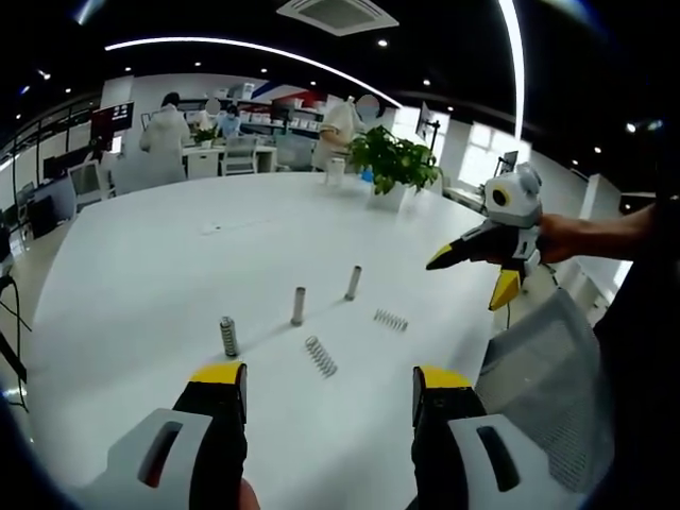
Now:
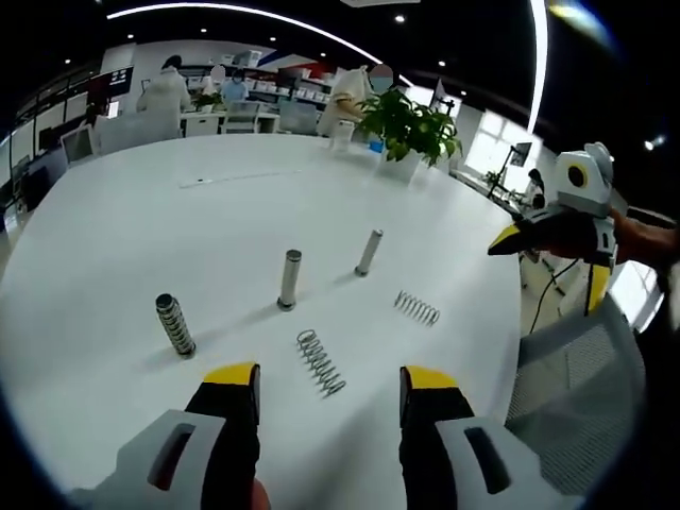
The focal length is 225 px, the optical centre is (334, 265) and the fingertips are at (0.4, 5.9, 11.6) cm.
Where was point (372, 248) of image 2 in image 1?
[355, 279]
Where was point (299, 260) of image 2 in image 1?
[304, 293]
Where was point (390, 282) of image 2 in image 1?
[372, 302]
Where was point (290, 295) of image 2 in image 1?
[299, 316]
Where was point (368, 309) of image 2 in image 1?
[354, 323]
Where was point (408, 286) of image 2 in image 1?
[385, 304]
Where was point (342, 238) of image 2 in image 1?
[336, 272]
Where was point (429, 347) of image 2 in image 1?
[400, 347]
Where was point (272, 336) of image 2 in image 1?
[288, 343]
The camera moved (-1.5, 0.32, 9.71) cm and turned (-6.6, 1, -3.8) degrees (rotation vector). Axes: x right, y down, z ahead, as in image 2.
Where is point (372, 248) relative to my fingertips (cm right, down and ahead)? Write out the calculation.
Same point in image 1: (355, 279)
Lens distortion: small
Corrected for the turn = (355, 279) rotated by (6.6, -1, 3.8) degrees = (351, 254)
Shift in x = 351 - 372 = -21 px
Pixels from centre = 351 - 334 = 17 px
Depth = (focal length * move right - pixels from centre * move ahead) / shift = (225 * (-1.5) - 17 * 9.71) / (-21) = (-337.5 - 165.07) / (-21) = -502.57 / (-21) = 23.9 cm
Right of the camera = (x - centre x) * depth / focal length = (372 - 334) * 23.9 / 225 = 4.0 cm
Down from the camera = (y - centre y) * depth / focal length = (248 - 265) * 23.9 / 225 = -1.8 cm
Offset = (right, down, depth) - fingertips = (4.0, -1.8, 23.9) - (0.4, 5.9, 11.6) = (3.6, -7.7, 12.3) cm
Between the fingers? no
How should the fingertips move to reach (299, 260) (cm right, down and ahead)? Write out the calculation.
Same point in image 1: (304, 293)
Lens distortion: small
Corrected for the turn = (304, 293) rotated by (6.6, -1, 3.8) degrees = (299, 265)
Shift in y = 265 - 260 = 5 px, too small to triangulate
Estimated depth ~ 16.5 cm
Right of the camera = (x - centre x) * depth / focal length = (299 - 334) * 16.5 / 225 = -2.6 cm
Down from the camera = (y - centre y) * depth / focal length = (260 - 265) * 16.5 / 225 = -0.4 cm
Offset = (right, down, depth) - fingertips = (-2.6, -0.4, 16.5) - (0.4, 5.9, 11.6) = (-3.0, -6.3, 4.9) cm
Between the fingers? no
